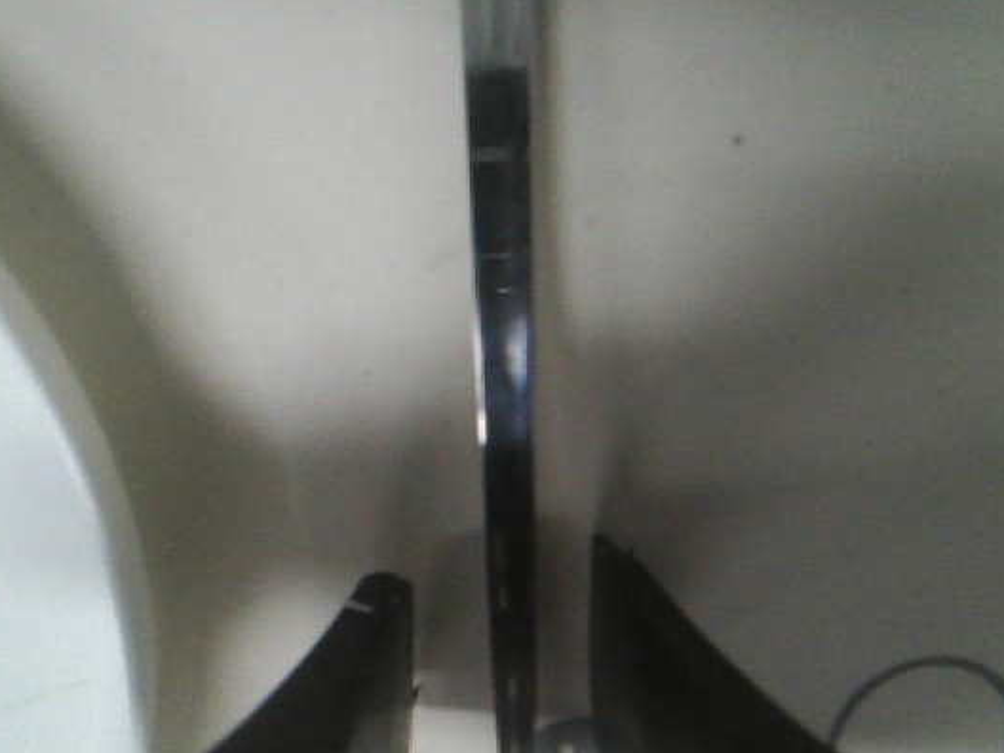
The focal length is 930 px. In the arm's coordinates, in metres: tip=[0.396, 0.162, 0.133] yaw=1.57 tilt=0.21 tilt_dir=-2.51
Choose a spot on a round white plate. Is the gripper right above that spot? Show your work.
Round white plate: at (16, 733)
Where the gripper would land: (522, 607)
Error right in the image: about -0.073 m
Error up in the image: about -0.020 m
Image right, in the arm's axes = (cos(yaw), sin(yaw)) = (cos(1.57), sin(1.57)) = (0.001, 1.000)
Image up, in the arm's axes = (-sin(yaw), cos(yaw)) = (-1.000, 0.001)
Move = error right * image right + error up * image up = -0.073 * (0.001, 1.000) + (-0.020) * (-1.000, 0.001) = (0.020, -0.073) m
Goal = tip + move = (0.396, 0.162) + (0.020, -0.073) = (0.416, 0.089) m
Length of the move = sqrt(0.020^2 + (-0.073)^2) = 0.076 m
Lined up (within 0.02 m)? 0.076 >= 0.02, so no
